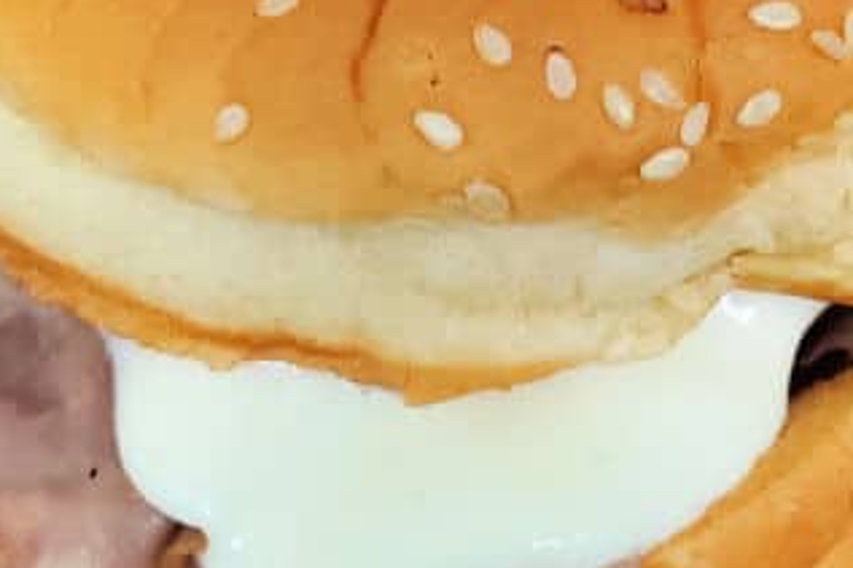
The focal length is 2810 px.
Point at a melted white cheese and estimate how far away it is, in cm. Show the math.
Location: (445, 475)
Endpoints: (165, 512), (779, 421)
Size in the image = √((779 - 165)² + (512 - 421)²) = 621 px
Real size ≈ 5.3 cm
Depth = focal length · real size / size in the image = 2810 · 5.3 / 621 = 24.0 cm
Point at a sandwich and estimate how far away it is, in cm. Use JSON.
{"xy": [485, 195], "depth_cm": 22.8}
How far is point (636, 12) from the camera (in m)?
0.23
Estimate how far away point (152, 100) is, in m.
0.23
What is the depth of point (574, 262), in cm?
23.1
